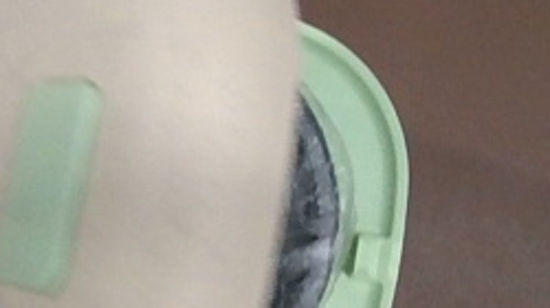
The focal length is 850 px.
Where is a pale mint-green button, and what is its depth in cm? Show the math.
Position in the image: (34, 245)
Endpoints: (26, 289), (67, 80)
Size in the image = √((67 − 26)² + (289 − 80)²) = 213 px
Real size ≈ 4.1 cm
Distance = focal length × real size / size in the image = 850 × 4.1 / 213 = 16.4 cm
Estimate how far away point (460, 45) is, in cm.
45.0
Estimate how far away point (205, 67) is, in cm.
15.8
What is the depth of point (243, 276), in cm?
15.5
